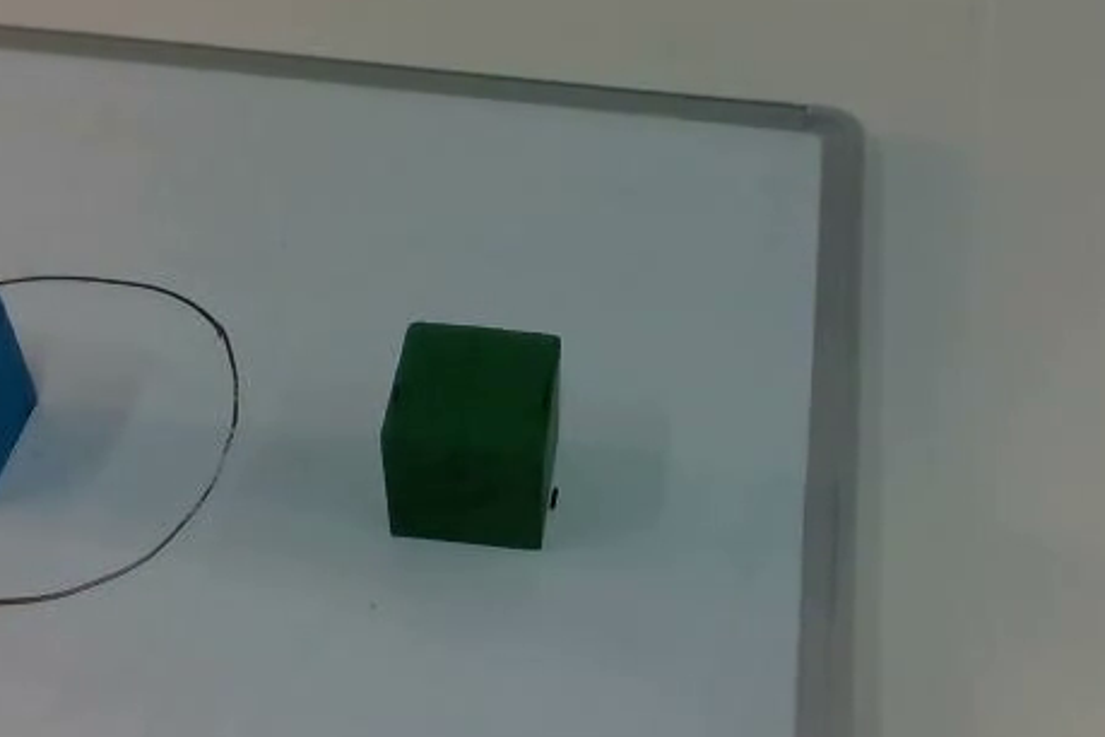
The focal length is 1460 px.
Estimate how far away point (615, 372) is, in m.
0.518
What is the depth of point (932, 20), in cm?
66.9
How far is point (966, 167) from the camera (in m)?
0.600
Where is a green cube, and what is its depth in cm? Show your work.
Pixel: (468, 439)
Edge pixels: (458, 540), (480, 329)
Span in the image = √((480 − 458)² + (540 − 329)²) = 212 px
Physical span ≈ 6.7 cm
Depth = focal length × physical span ÷ span in the image = 1460 × 6.7 ÷ 212 = 46.1 cm
